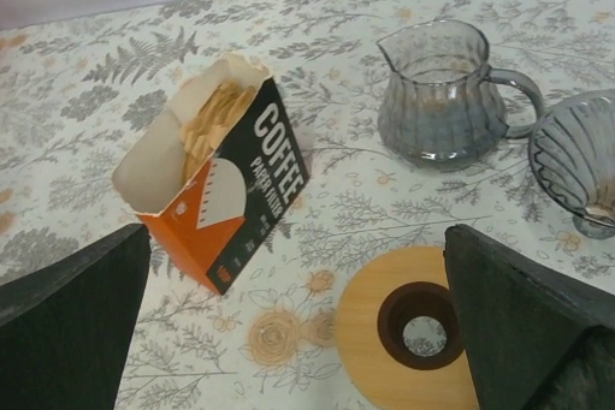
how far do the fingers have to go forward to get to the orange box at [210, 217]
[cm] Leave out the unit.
13.1

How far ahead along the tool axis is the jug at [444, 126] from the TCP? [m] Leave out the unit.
0.206

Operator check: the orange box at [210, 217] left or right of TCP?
left

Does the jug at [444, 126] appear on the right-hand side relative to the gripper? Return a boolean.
True

